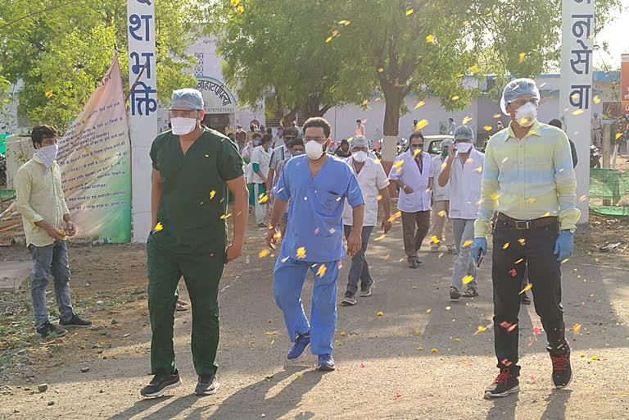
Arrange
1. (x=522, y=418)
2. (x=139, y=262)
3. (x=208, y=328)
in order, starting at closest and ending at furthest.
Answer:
(x=522, y=418), (x=208, y=328), (x=139, y=262)

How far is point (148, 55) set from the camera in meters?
14.3

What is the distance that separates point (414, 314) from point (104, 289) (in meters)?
4.32

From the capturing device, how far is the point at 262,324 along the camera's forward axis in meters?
8.80

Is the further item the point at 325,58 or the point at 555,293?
the point at 325,58

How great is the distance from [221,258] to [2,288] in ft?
20.2

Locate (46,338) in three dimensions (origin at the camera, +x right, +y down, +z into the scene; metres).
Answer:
(-2.60, 1.24, 8.37)

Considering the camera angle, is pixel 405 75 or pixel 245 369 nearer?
pixel 245 369

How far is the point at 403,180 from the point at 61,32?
599 inches

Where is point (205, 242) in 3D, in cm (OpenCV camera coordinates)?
(-78, 23, 612)

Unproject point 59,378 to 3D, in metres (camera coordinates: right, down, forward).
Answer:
(-2.04, 1.35, 6.91)

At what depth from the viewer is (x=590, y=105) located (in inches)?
617

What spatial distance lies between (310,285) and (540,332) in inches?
148

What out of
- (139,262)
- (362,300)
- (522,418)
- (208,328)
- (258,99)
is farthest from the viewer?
(258,99)

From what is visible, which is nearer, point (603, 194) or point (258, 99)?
point (603, 194)

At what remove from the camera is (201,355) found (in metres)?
6.23

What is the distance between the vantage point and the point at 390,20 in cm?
1805

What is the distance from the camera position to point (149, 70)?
1430 cm

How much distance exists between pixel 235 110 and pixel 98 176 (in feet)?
80.0

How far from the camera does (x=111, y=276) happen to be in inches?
475

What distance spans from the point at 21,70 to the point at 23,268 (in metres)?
25.1

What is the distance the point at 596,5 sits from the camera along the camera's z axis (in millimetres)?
18547

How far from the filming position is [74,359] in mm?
7602
